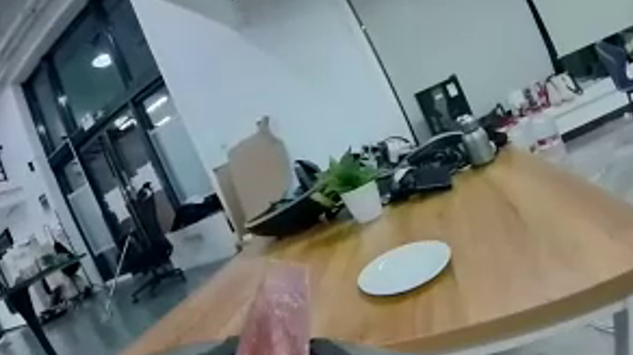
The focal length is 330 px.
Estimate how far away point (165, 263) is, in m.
3.837
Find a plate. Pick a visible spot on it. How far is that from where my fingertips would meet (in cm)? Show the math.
Where the fingertips would meet: at (261, 343), depth ≈ 10.7 cm
Plate: at (406, 267), depth ≈ 50.5 cm
Forward = object depth − fingertip depth = 50.5 − 10.7 = 39.8 cm
Right of the fingertips ≈ 20.9 cm
Down from the fingertips ≈ 7.4 cm
Total distance = √(forward² + right² + down²) = √(39.8² + 20.9² + 7.4²) = 45.6 cm
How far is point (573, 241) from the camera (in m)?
0.339
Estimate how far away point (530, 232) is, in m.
0.416
